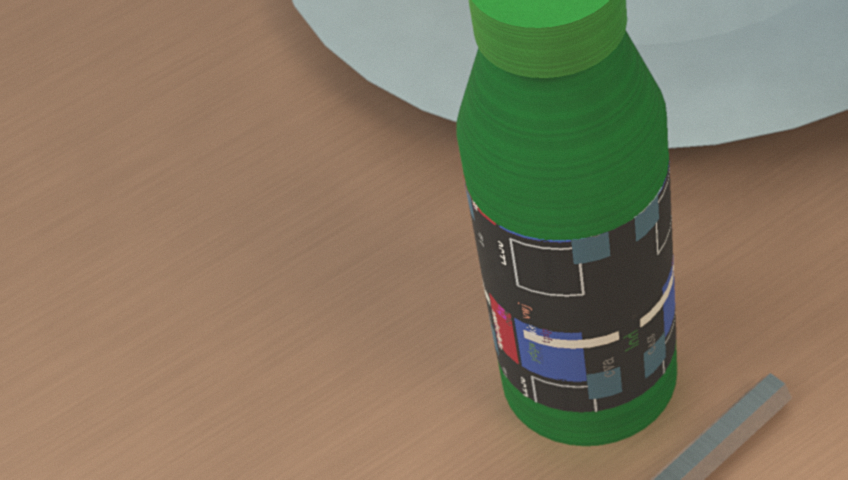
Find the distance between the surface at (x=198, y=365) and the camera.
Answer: 435 mm
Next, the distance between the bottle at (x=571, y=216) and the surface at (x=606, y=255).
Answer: 16 mm
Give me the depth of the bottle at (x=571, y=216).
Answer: 337 mm
